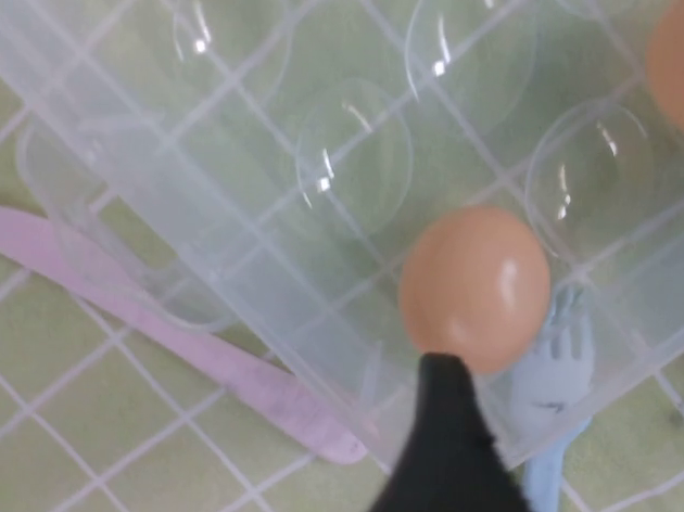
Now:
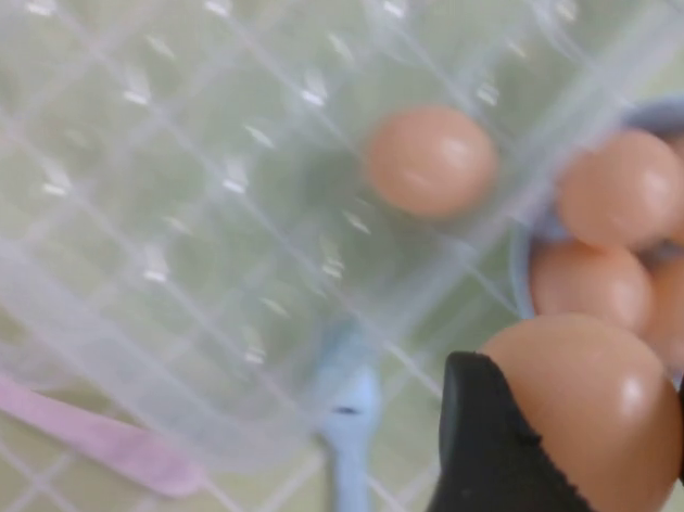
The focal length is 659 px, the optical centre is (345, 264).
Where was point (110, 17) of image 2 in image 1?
out of view
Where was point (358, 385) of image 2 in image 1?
[580, 384]
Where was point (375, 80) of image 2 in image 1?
out of view
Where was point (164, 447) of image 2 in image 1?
[327, 409]
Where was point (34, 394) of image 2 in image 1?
[185, 324]
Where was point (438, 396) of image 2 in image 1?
[677, 406]
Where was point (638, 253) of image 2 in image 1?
out of view
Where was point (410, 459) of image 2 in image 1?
[624, 472]
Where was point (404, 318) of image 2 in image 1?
[653, 304]
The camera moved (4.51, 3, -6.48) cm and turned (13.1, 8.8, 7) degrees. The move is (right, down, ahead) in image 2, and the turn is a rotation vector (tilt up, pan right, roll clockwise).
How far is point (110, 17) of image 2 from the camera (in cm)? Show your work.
Match in image 1: out of view, so can't triangulate
Depth by eye ≈ 28.6 cm
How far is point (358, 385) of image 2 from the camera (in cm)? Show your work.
Match in image 1: (580, 384)
Lens distortion: small
Without the rotation = (580, 384) rotated by (-13.1, -8.8, -7) degrees = (504, 515)
Shift in x = 504 - 358 = 146 px
Pixels from centre = 504 - 345 = 159 px
Depth = (focal length * move right - pixels from centre * move ahead) / shift = (659 * 4.51 - 159 * (-6.48)) / 146 = (2972.09 - (-1030.32)) / 146 = 4002.41 / 146 = 27.4 cm
